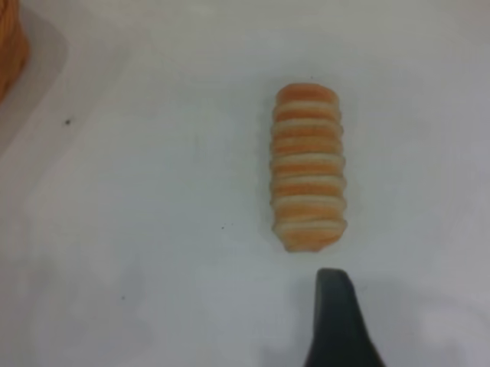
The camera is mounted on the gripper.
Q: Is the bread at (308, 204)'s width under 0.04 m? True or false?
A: False
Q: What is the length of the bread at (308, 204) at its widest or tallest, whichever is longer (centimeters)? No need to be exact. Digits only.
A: 14
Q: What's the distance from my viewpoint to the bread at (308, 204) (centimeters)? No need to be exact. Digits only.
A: 37
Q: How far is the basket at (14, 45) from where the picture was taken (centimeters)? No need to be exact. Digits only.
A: 40
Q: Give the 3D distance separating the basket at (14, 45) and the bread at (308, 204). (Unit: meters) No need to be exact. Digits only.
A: 0.28
